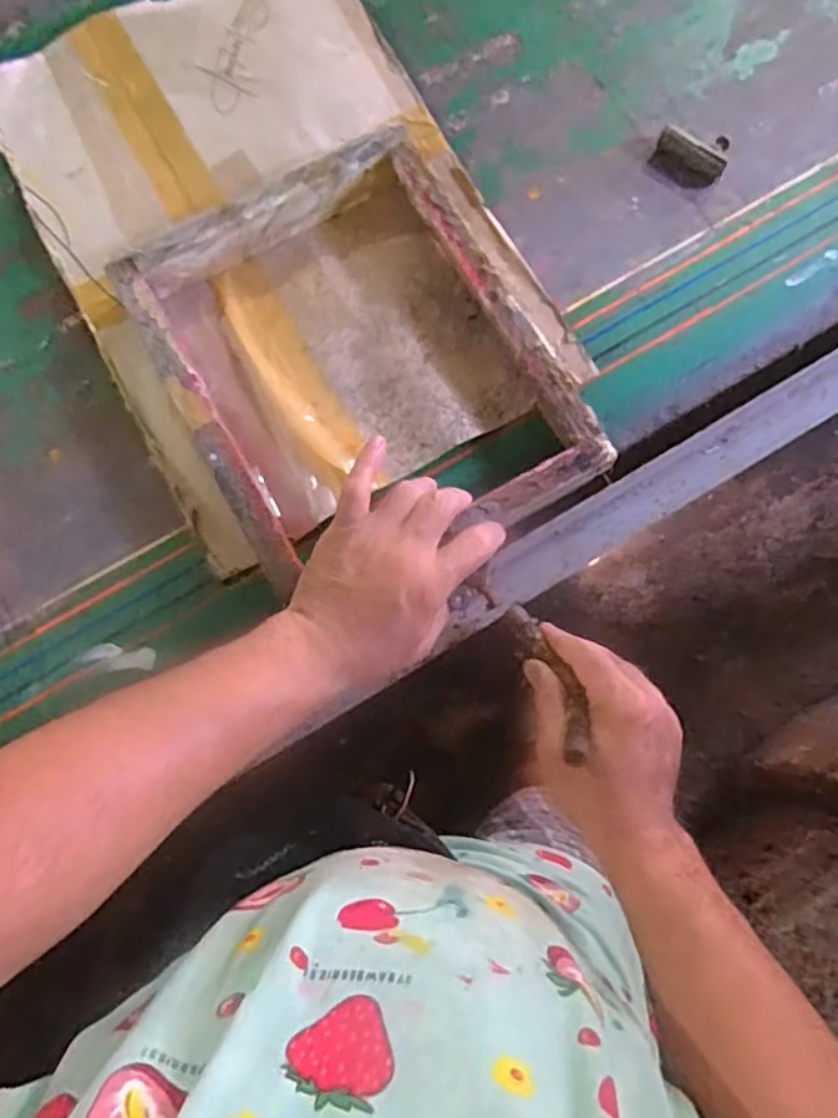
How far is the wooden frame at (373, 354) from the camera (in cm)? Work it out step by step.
Endpoints: (305, 164), (505, 528)
True size ≈ 32.6 cm
Size in the image = √((505 − 305)² + (528 − 164)²) = 415 px
Focal length ≈ 710 px
Depth = focal length × true size / size in the image = 710 × 32.6 / 415 = 55.8 cm
